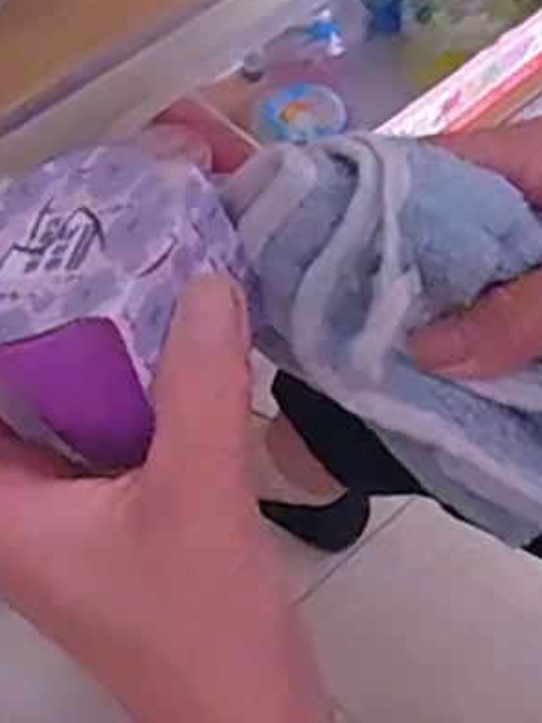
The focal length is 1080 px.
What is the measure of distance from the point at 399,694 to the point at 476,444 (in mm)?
549

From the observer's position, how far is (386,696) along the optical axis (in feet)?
2.630

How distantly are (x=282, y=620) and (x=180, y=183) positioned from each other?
107mm

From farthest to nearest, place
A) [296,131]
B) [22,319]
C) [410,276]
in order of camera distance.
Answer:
[296,131] → [410,276] → [22,319]

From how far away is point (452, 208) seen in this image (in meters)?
0.268

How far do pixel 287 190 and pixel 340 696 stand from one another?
0.611 m

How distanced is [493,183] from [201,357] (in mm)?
92

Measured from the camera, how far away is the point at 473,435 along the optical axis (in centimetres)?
29.7

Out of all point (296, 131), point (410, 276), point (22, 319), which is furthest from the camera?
point (296, 131)

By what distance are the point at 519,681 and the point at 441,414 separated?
545 mm

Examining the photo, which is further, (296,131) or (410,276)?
(296,131)

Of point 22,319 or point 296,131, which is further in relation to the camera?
point 296,131

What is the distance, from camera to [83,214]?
267mm

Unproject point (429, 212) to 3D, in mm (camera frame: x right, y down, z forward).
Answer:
(38, -37, 264)

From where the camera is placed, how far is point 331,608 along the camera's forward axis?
0.823 meters

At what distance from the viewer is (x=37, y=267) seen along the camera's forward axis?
0.852ft

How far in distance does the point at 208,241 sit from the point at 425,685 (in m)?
0.601

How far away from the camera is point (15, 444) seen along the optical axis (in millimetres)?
294

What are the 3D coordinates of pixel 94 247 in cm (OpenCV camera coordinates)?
(-4.3, -2.8, 25.7)

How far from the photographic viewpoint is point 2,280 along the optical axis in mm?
261

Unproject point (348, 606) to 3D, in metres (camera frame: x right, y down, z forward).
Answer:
(0.056, 0.178, 0.819)

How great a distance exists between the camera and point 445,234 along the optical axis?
0.268 meters
